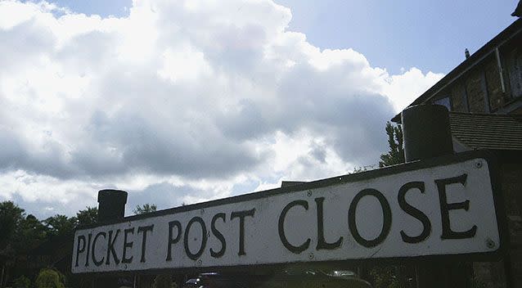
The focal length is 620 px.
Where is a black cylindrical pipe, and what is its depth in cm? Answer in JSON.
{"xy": [426, 132], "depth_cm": 98.5}
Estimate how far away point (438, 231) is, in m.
0.909
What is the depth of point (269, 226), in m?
1.104
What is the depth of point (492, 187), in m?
0.876
